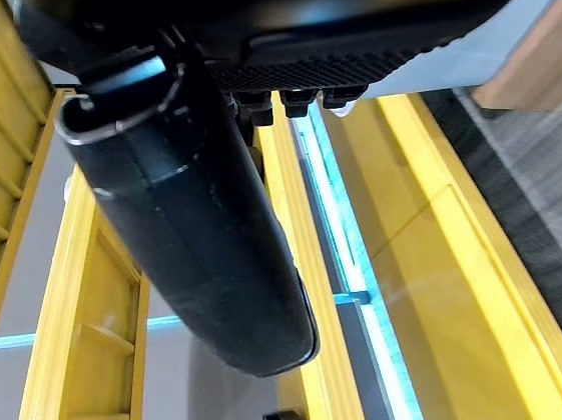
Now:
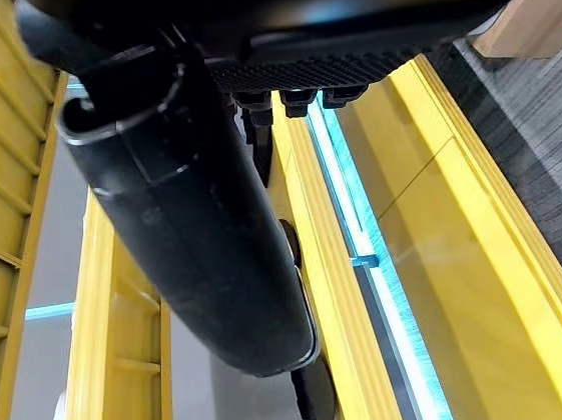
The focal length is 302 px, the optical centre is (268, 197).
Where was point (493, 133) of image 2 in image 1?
[490, 181]
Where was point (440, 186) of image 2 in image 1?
[435, 233]
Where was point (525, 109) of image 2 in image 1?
[523, 159]
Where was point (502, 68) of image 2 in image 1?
[500, 116]
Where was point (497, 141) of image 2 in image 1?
[494, 189]
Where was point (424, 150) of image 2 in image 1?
[419, 194]
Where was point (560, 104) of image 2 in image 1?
[559, 158]
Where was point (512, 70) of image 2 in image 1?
[511, 119]
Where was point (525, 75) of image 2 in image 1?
[523, 125]
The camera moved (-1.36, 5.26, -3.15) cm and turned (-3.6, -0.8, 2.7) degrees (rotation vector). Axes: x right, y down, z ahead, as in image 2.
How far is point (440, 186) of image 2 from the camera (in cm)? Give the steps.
Match in image 1: (435, 233)
Lens distortion: small
With the camera's turn undone = (435, 233) rotated by (3.6, 0.8, -2.7) degrees = (441, 206)
Parallax in y = 206 - 186 = 20 px
Pixels from centre = 206 - 197 = 9 px
Depth = (focal length * move down - pixels from centre * move ahead) / parallax = (302 * 5.26 - 9 * (-3.15)) / 20 = (1588.52 - (-28.35)) / 20 = 1616.87 / 20 = 80.8 cm
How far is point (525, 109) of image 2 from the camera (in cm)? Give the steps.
Match in image 1: (523, 159)
Lens distortion: small
With the camera's turn undone = (523, 159) rotated by (3.6, 0.8, -2.7) degrees = (531, 127)
Parallax in y = 127 - 109 = 18 px
Pixels from centre = 127 - 197 = -70 px
Depth = (focal length * move down - pixels from centre * move ahead) / parallax = (302 * 5.26 - (-70) * (-3.15)) / 18 = (1588.52 - 220.5) / 18 = 1368.02 / 18 = 76.0 cm
